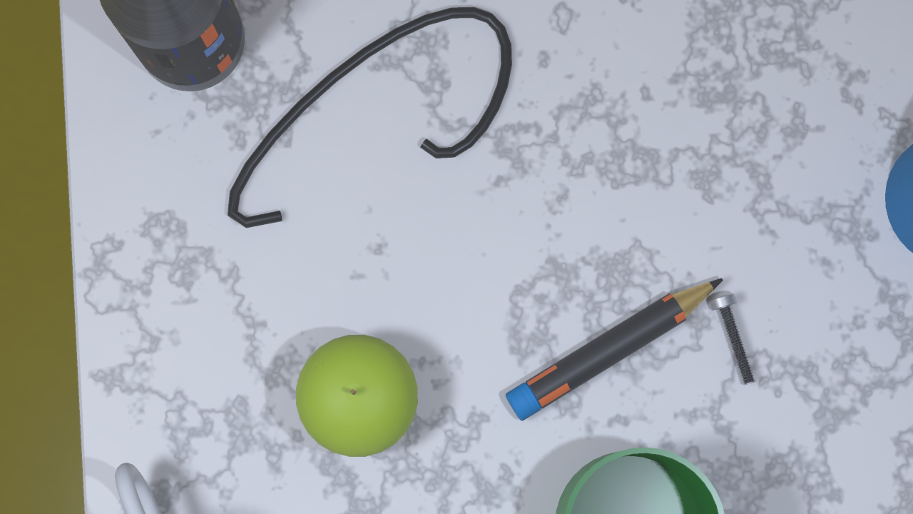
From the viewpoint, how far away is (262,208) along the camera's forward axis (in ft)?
3.269

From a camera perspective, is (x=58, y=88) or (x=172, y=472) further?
(x=58, y=88)

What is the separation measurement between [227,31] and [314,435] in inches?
9.10

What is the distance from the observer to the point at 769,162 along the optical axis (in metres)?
1.001

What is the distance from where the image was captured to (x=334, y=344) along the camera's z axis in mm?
937

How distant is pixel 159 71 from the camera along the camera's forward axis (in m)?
0.967

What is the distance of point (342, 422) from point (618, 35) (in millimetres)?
288

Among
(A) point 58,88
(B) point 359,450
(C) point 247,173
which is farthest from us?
(A) point 58,88

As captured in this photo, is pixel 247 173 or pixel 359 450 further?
pixel 247 173

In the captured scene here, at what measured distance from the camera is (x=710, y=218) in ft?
3.268

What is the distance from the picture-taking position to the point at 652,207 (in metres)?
0.997

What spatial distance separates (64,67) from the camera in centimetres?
100.9

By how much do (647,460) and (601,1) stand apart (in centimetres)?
27.4

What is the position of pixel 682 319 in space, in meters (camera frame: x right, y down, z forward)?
(0.130, 0.036, 0.974)

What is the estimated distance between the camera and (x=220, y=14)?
0.920 m

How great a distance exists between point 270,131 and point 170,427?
7.18 inches

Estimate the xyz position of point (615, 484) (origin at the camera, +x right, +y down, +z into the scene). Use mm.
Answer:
(91, 130, 971)
